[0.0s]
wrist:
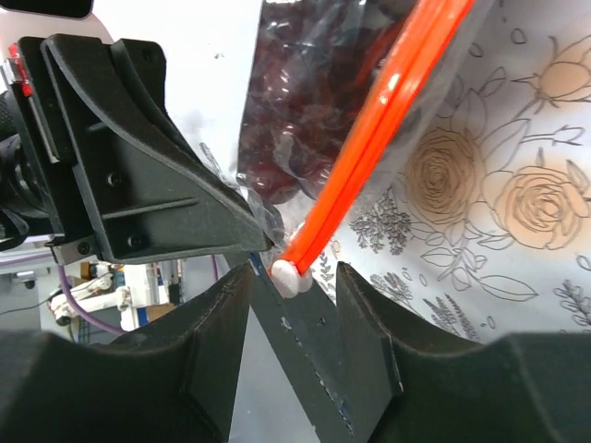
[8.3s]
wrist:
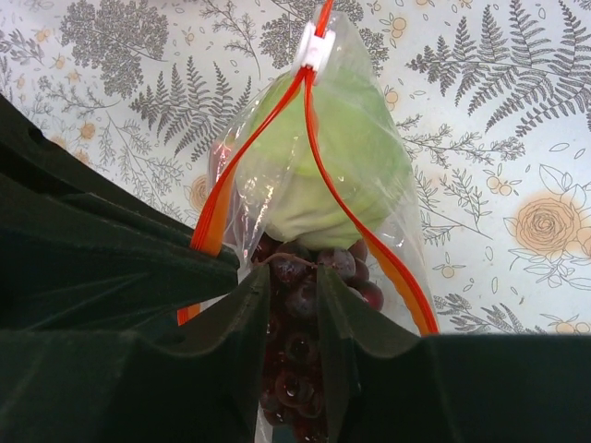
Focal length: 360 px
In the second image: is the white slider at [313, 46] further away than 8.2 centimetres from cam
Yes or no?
yes
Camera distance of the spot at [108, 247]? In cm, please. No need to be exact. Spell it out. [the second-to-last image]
seventeen centimetres
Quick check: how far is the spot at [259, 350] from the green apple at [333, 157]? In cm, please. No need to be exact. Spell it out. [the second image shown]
nine centimetres
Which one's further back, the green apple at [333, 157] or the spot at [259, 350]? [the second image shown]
the green apple at [333, 157]
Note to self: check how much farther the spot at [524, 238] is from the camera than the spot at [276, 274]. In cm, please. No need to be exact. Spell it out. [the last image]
ten centimetres
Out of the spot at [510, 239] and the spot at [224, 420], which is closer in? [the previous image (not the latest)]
the spot at [224, 420]
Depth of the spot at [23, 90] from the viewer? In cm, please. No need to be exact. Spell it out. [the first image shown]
fifteen centimetres
